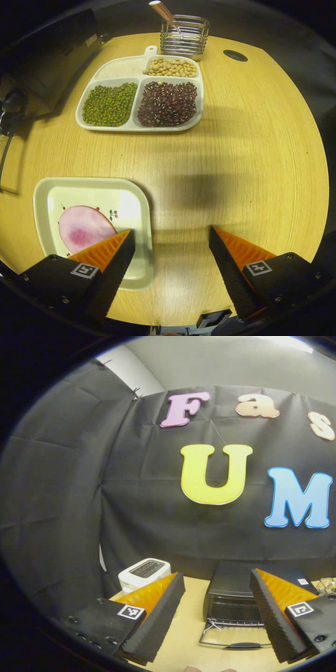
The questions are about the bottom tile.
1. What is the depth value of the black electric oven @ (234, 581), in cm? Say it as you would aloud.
thirty-seven centimetres
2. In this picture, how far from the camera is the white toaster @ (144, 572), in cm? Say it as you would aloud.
fifty-two centimetres
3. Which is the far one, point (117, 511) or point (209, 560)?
point (117, 511)
